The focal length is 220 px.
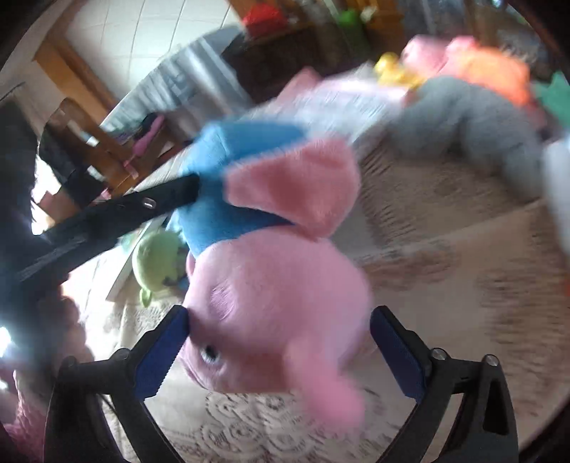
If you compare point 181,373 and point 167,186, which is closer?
point 167,186

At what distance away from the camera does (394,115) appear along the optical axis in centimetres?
17.8

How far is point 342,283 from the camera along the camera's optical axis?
0.328ft

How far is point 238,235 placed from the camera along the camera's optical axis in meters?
0.109

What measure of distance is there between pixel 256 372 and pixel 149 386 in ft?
0.154

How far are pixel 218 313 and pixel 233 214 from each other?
0.051 metres

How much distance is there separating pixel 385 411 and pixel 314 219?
0.419ft

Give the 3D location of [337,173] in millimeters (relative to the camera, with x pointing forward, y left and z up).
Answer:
(94, -25, 31)

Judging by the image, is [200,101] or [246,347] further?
[200,101]

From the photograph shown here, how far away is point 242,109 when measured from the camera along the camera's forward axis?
1048mm

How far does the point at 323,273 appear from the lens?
0.098 meters

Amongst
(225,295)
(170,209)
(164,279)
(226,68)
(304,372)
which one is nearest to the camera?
(304,372)

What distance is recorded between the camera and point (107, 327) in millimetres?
261

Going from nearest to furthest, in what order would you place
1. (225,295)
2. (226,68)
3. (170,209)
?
(225,295)
(170,209)
(226,68)

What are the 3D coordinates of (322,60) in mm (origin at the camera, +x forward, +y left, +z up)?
(1393, -364, 1599)

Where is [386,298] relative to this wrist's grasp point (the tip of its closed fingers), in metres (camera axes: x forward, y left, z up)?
(0.007, -0.072, -0.001)

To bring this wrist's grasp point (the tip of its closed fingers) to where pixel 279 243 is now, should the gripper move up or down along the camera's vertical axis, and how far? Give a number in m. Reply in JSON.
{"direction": "up", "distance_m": 0.036}

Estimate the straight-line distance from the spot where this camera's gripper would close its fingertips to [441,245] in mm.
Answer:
125

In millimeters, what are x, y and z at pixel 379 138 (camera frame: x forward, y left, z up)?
(188, -100, 107)

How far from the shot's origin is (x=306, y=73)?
0.293 meters

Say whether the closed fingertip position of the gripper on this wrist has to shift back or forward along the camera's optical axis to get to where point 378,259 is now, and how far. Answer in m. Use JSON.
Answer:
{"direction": "forward", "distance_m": 0.023}

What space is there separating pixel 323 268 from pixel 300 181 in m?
0.041

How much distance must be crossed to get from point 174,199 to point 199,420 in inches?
7.30

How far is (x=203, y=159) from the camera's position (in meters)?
0.127

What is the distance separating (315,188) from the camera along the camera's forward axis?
9.7 cm

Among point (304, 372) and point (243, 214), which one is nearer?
point (304, 372)

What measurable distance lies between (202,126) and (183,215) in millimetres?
1265
